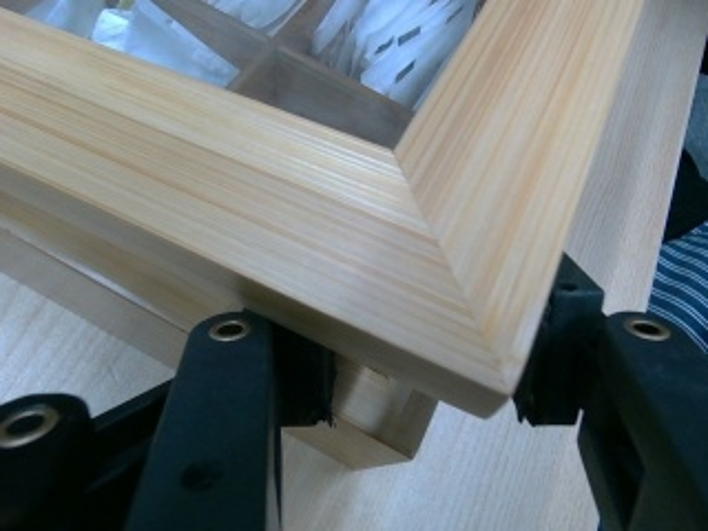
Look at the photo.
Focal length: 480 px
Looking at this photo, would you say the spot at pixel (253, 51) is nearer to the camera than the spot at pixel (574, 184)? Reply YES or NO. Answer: NO
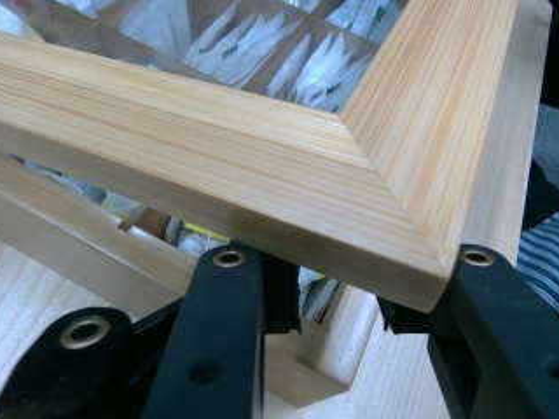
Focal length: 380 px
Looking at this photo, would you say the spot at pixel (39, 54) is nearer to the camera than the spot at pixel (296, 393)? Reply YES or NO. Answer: YES
